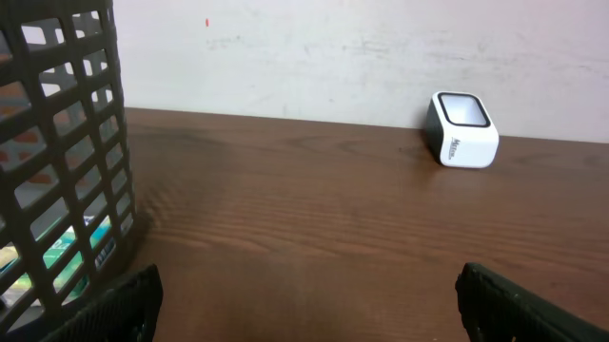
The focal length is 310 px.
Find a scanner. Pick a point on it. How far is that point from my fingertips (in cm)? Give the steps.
Where the fingertips would meet: at (303, 280), depth: about 9.5 cm
Scanner: at (462, 128), depth: about 45.9 cm
Ahead = object depth - fingertip depth = 45.9 - 9.5 = 36.4 cm
Right of the fingertips: about 23.4 cm
Down from the fingertips: about -9.7 cm
Distance = sqrt(ahead^2 + right^2 + down^2) = sqrt(36.4^2 + 23.4^2 + (-9.7)^2) = 44.3 cm
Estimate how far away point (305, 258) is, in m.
0.316
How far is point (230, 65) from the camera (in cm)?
55.3
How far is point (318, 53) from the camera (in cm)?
53.6
